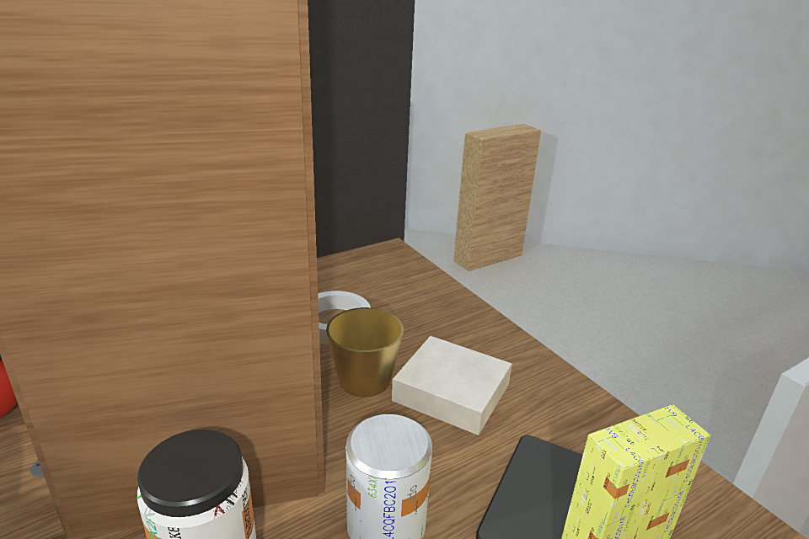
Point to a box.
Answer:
[452,384]

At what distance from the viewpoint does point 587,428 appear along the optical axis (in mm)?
693

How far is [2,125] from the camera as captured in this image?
0.367m

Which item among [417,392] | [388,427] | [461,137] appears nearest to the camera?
[388,427]

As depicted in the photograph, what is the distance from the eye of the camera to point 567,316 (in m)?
2.594

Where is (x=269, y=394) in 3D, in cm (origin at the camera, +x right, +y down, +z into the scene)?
(-11.7, 10.8, 51.8)

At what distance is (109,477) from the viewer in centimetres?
51.9

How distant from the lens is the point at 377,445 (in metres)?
0.509

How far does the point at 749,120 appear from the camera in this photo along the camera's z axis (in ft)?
9.002

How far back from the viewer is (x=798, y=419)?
3.768 ft

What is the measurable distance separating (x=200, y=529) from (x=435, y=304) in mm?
542

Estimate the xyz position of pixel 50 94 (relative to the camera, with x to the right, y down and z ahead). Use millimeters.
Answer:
(-215, -106, 366)

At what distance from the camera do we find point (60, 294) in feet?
1.405

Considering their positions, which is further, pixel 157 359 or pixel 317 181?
pixel 317 181

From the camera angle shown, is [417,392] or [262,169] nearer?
[262,169]

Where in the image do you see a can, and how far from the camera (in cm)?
(388, 478), 48.4 cm

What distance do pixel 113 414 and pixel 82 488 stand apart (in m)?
0.086

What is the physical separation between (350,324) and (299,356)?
246 mm

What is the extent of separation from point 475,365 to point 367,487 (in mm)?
271
